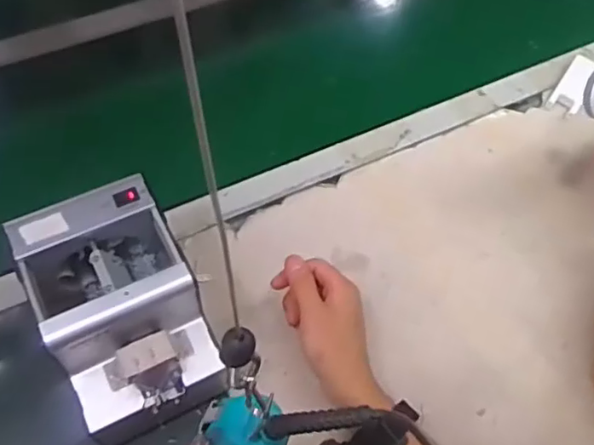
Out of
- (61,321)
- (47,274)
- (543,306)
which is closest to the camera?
(61,321)

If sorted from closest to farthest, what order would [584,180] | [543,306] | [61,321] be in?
[61,321] → [543,306] → [584,180]

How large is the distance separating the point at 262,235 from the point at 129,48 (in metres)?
0.591

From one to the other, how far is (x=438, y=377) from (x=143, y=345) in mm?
293

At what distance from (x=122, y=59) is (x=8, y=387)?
2.191ft

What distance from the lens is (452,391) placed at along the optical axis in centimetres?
59.8

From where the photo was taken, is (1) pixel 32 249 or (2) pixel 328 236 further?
(2) pixel 328 236

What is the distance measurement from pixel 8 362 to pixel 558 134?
678mm

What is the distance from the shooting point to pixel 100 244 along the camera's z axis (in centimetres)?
52.7

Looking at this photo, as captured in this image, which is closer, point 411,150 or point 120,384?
point 120,384

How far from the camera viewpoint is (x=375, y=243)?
26.52 inches

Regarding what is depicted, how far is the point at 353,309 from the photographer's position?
0.546 meters

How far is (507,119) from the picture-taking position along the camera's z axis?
30.32 inches

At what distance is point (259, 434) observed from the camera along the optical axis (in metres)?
0.317

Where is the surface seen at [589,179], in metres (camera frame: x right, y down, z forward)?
(0.349, -0.052, 0.727)

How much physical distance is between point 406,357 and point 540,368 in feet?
0.440

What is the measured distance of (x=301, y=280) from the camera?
565 mm

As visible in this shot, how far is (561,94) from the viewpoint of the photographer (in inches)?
31.05

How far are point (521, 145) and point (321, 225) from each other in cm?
27.8

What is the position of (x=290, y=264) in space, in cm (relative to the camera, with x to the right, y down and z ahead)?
(-0.7, 3.9, 56.8)

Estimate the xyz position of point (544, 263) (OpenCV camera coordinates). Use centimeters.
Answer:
(27.2, 4.5, 66.9)

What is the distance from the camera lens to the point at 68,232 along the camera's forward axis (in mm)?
496

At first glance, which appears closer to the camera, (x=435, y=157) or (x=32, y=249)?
(x=32, y=249)
